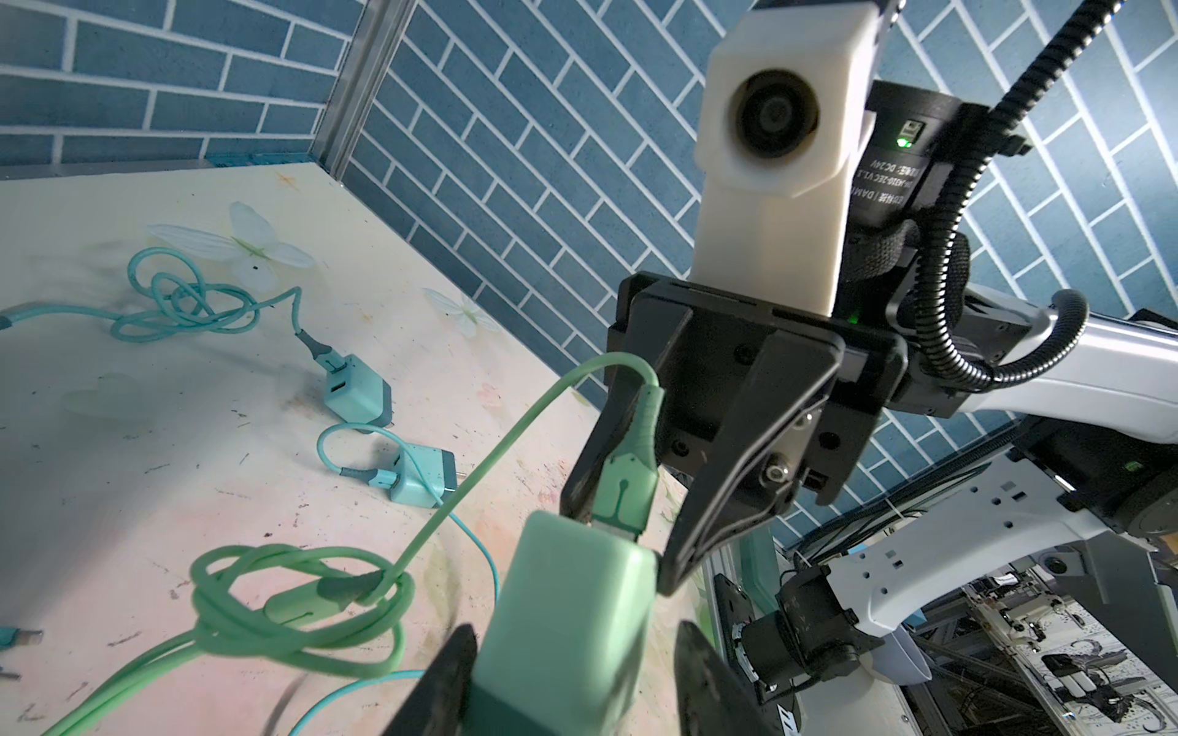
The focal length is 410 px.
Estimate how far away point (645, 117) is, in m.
0.525
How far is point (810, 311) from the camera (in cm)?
13.6
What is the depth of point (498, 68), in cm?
52.4
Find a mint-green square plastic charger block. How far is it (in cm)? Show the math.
Position in the image: (573, 612)
Endpoints: (491, 621), (641, 658)
Apparent span = sqrt((641 - 491)^2 + (658 - 621)^2) = 154 px
True span ≈ 3.2 cm
Distance = focal length * true span / apparent span = 410 * 3.2 / 154 = 8.5 cm
